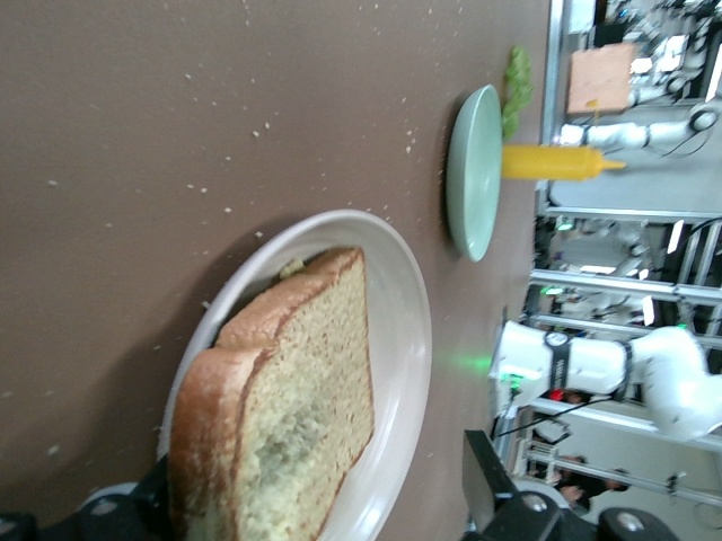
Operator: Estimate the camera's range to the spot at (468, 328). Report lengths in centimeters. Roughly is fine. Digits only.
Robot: 67
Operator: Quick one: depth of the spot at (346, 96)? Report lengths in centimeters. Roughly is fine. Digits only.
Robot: 26
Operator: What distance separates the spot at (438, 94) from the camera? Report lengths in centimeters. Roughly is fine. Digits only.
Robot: 41
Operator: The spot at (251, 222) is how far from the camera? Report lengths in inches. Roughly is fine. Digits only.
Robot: 8
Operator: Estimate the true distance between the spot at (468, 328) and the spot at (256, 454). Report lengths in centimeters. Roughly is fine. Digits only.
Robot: 58
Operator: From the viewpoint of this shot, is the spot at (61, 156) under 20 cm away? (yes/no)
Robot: yes
